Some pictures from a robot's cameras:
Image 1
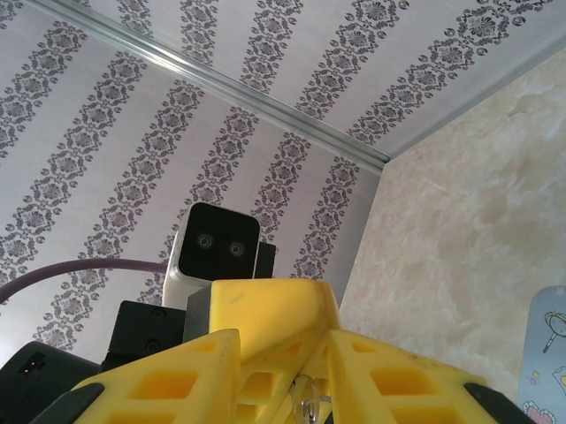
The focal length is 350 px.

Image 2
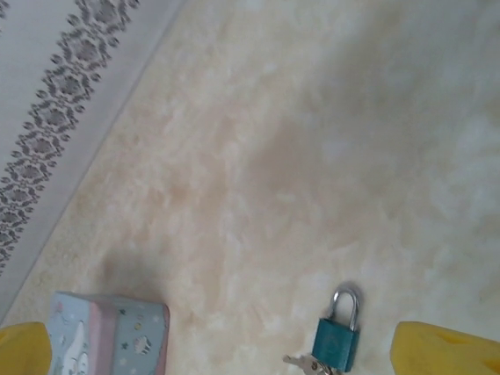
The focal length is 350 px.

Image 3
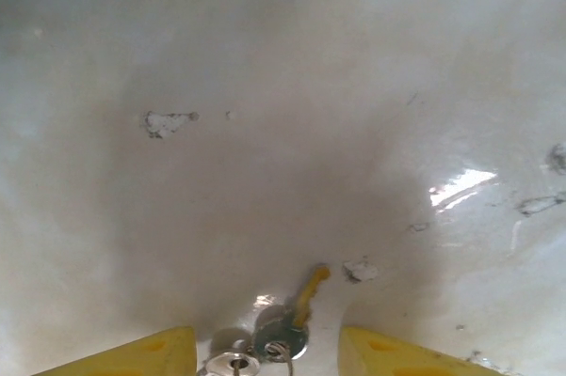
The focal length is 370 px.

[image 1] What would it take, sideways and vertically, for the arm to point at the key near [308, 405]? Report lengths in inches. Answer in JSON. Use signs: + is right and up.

{"right_in": 0.3, "up_in": -1.0}

